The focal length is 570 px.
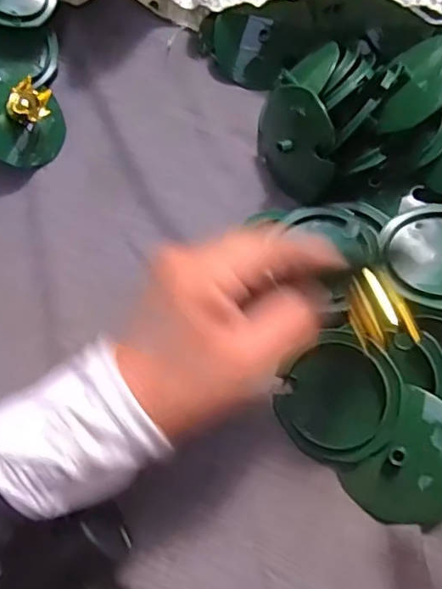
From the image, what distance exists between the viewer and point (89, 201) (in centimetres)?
40.8

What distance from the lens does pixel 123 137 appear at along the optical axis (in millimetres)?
428

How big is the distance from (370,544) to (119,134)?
0.33 metres

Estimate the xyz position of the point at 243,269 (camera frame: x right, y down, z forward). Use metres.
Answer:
(0.009, -0.011, 0.242)

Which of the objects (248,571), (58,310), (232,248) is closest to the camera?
(232,248)

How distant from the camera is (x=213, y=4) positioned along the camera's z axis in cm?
43.9

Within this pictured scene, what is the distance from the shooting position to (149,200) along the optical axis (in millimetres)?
410

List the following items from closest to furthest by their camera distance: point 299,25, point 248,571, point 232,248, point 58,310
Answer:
point 232,248
point 248,571
point 58,310
point 299,25

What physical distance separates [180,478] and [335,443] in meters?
0.10

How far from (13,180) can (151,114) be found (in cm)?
11.8

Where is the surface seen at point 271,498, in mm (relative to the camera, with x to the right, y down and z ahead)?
(29, 122, 341)

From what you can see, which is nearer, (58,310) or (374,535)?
(374,535)

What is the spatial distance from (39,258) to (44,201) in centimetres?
4.5

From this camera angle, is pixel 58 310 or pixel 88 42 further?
pixel 88 42

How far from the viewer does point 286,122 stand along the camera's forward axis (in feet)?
1.35

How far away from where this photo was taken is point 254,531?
338 mm

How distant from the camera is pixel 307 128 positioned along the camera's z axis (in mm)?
408

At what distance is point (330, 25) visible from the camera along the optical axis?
1.438 ft

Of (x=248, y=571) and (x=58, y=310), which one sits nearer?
(x=248, y=571)

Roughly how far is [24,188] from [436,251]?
0.970 ft

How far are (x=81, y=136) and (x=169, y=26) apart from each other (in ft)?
0.43

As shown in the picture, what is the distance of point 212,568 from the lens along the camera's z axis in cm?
33.3

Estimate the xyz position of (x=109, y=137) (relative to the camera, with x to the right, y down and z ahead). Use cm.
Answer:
(-8.6, -12.0, 42.7)
